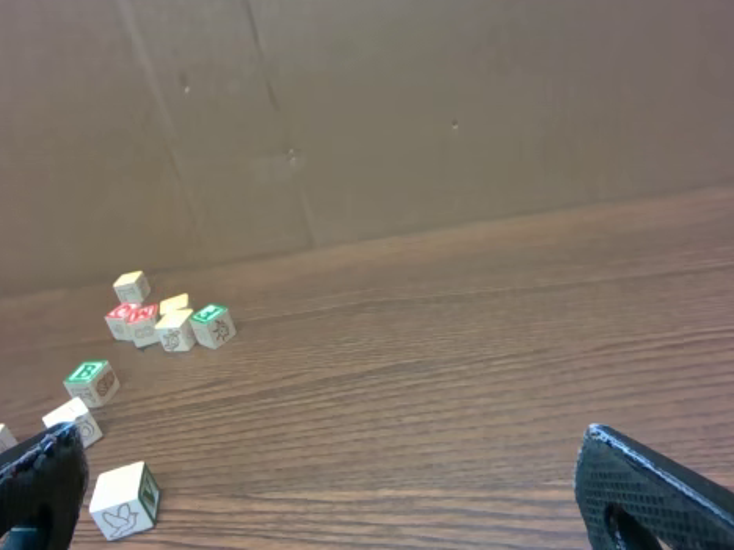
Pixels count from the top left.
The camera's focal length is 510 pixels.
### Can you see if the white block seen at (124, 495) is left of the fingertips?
Yes.

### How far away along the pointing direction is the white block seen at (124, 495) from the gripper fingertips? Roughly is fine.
Roughly 15 cm.

